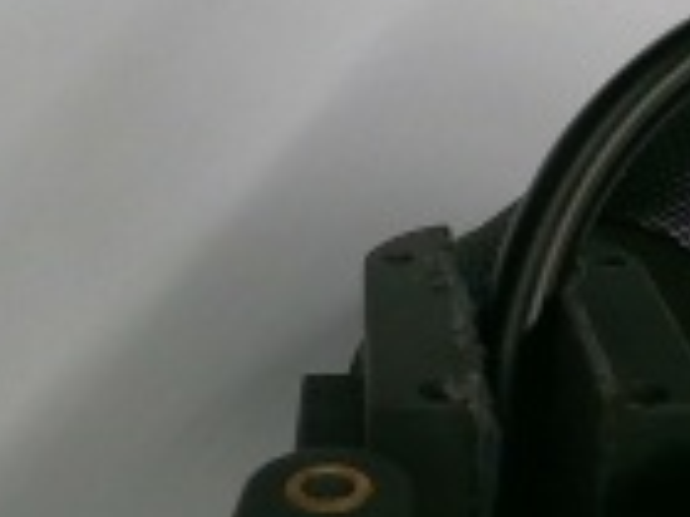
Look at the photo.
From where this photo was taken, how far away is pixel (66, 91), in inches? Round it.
8 in

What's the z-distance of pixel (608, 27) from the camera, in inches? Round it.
8 in

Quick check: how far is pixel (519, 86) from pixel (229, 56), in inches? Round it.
2 in

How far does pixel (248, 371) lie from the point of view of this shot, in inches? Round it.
7 in

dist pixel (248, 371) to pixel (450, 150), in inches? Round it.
2 in

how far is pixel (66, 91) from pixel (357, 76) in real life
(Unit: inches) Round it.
2 in

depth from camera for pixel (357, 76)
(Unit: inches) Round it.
8 in

